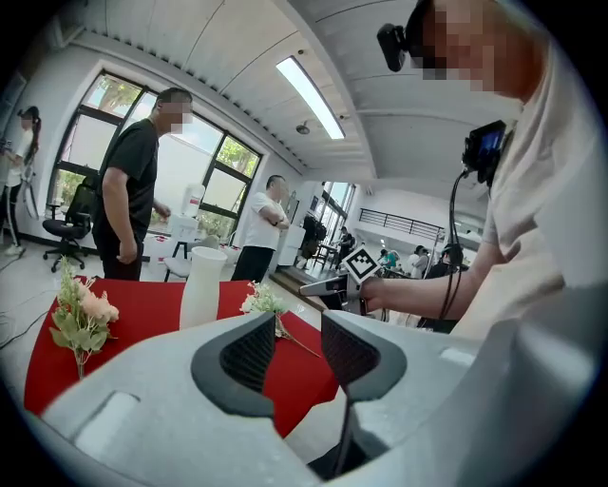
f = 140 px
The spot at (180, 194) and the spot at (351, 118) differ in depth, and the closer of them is the spot at (351, 118).
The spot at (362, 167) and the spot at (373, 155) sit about sixty-six centimetres from each other.
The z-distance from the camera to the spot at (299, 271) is three hundred fifty-five centimetres.
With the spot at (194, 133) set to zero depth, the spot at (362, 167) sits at eighty-eight centimetres.
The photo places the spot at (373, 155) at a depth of two hundred seven centimetres.
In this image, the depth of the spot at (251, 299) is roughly forty-seven centimetres.
